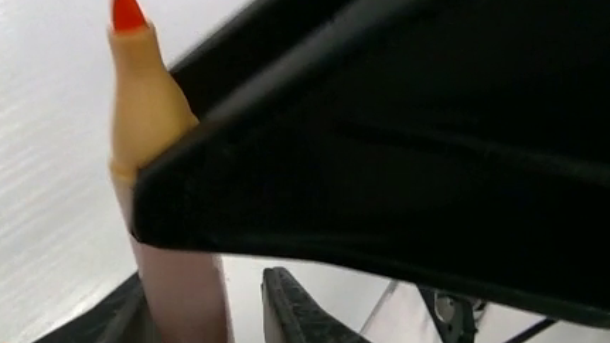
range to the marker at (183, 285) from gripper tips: 5 cm.
